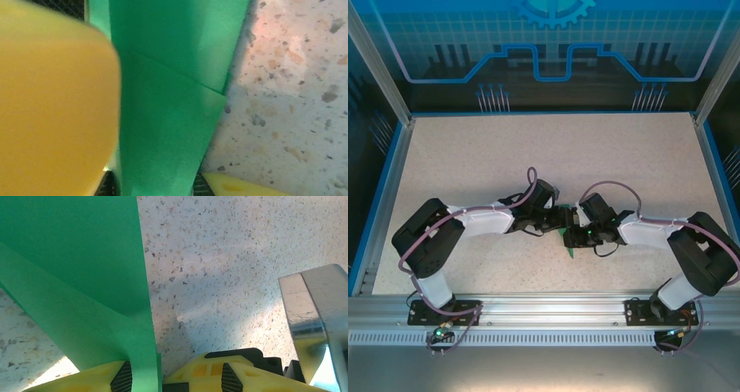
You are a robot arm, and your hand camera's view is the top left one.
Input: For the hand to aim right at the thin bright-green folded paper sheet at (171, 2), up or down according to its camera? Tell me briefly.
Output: Up, in the camera frame.
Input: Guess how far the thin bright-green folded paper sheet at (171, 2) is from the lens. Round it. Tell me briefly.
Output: About 8 centimeters from the camera.
